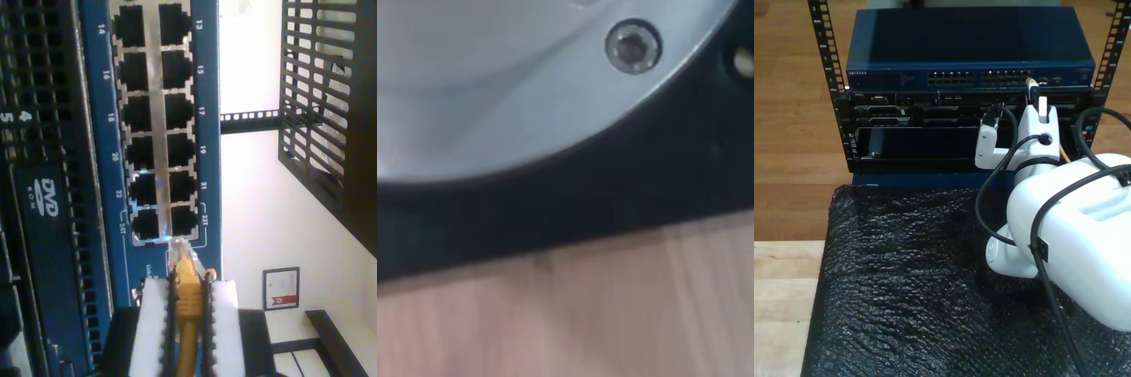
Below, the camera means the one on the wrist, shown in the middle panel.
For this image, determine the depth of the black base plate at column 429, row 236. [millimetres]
176mm
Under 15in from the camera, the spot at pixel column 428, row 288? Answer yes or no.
Yes
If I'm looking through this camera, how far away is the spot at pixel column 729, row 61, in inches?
7.3in
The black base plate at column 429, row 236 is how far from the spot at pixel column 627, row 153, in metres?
0.035m
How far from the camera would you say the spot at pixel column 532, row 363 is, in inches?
7.0in
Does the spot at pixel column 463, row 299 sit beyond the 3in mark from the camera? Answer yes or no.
Yes
